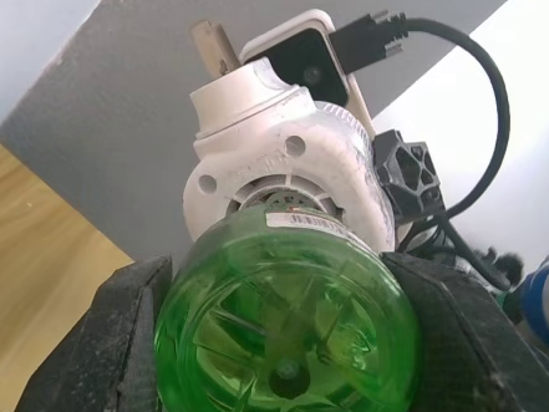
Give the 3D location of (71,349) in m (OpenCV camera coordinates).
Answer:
(-0.028, 0.020, 0.065)

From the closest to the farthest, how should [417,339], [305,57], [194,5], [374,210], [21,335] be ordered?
1. [417,339]
2. [374,210]
3. [305,57]
4. [21,335]
5. [194,5]

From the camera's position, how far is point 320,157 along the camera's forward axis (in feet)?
0.482

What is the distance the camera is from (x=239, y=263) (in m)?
0.081

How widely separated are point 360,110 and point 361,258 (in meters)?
0.137

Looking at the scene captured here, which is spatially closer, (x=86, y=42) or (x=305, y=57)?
(x=305, y=57)

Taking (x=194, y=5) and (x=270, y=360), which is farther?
(x=194, y=5)

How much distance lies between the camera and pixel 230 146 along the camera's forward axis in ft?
0.518

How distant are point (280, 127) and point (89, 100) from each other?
24.00 inches

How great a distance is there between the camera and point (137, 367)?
0.067m

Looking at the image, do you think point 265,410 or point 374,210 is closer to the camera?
point 265,410

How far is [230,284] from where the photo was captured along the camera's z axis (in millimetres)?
81

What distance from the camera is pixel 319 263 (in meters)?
0.080

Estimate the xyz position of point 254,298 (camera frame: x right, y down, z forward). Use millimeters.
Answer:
(-4, 15, 82)

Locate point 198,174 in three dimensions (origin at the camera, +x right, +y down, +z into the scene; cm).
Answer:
(-2.5, -1.0, 15.8)

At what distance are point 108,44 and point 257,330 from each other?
661mm

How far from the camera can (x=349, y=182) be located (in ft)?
0.479

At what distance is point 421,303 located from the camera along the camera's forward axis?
0.082 metres

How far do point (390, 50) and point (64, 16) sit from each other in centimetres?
49.6

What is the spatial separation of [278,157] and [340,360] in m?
0.080

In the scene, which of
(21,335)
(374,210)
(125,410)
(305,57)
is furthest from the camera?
(21,335)

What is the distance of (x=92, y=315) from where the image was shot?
7.2 cm

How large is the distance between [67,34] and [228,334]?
65.5cm
